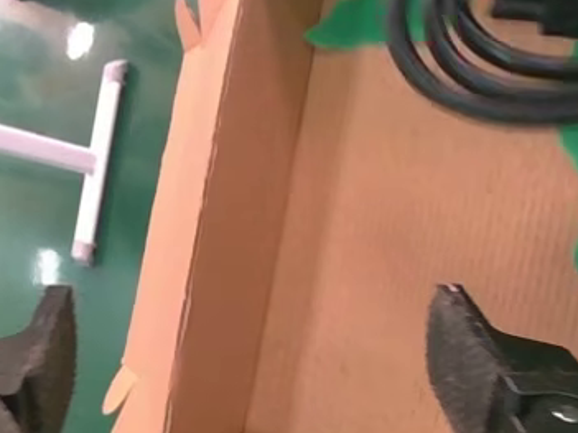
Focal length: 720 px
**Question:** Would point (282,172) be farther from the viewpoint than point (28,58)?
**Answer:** No

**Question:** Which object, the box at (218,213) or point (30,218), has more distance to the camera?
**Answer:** Ranking the box at (218,213) and point (30,218) by depth, the farther comes out as point (30,218).

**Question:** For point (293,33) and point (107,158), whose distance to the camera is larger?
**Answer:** Between point (293,33) and point (107,158), the one lying at greater depth is point (107,158).

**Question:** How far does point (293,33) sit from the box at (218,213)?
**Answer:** The Euclidean distance from the box at (218,213) to point (293,33) measures 9.4 centimetres.

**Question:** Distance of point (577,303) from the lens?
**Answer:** The range from the camera to point (577,303) is 26.5 centimetres.

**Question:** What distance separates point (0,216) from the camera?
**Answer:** Seen from the camera, point (0,216) lies at a depth of 216.6 centimetres.

